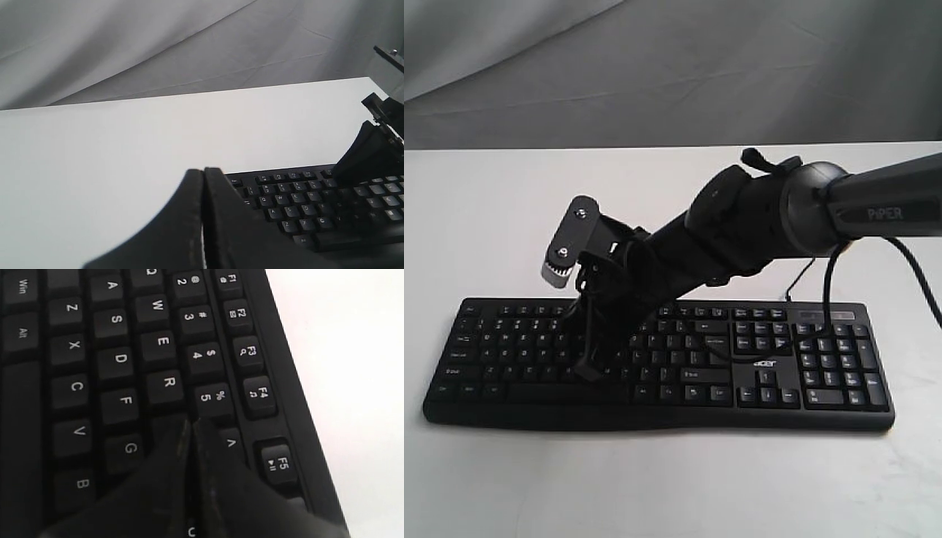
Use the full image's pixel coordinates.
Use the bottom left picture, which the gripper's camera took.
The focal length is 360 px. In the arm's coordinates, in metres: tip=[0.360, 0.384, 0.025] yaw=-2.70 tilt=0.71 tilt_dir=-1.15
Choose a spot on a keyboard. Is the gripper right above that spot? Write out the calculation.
Keyboard: at (99, 349)
Going straight down, the gripper lands at: (188, 468)
Error right in the image ≈ -0.040 m
Error up in the image ≈ 0.050 m
Image right, in the arm's axes = (cos(yaw), sin(yaw)) = (cos(-2.70), sin(-2.70)) = (-0.904, -0.427)
Image up, in the arm's axes = (-sin(yaw), cos(yaw)) = (0.427, -0.904)
Move = error right · image right + error up · image up = -0.040 · (-0.904, -0.427) + 0.050 · (0.427, -0.904) = (0.058, -0.028) m
Goal = tip + move = (0.360, 0.384) + (0.058, -0.028) = (0.418, 0.356) m
Distance to move = √(0.058² + (-0.028)²) = 0.064 m
Lined up (within 0.02 m)? 0.064 ≥ 0.02, so no
